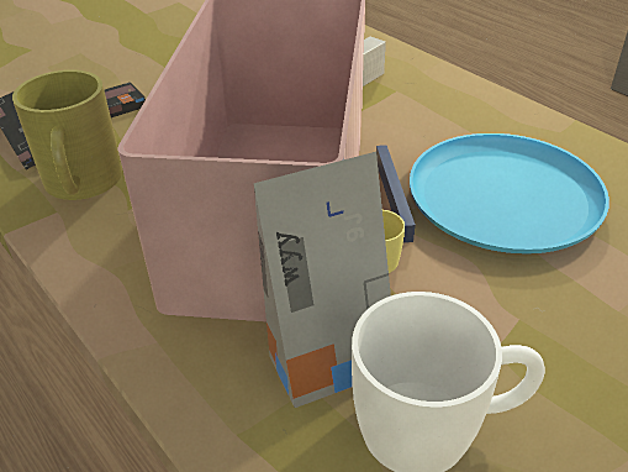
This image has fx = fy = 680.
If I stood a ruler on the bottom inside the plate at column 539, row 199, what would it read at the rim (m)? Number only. 0.01
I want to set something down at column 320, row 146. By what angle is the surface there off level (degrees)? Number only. 0
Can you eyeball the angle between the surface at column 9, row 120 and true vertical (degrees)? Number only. 79
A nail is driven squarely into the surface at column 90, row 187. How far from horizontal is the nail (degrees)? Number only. 2
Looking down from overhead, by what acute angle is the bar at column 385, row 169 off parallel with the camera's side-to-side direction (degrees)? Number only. 84
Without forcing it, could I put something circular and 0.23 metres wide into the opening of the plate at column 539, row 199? no
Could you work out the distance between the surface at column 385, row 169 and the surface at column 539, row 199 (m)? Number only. 0.14
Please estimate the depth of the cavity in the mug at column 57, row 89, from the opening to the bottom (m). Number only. 0.09
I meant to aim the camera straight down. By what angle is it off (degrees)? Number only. 49
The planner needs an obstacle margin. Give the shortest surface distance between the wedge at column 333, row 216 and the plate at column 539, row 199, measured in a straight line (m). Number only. 0.11
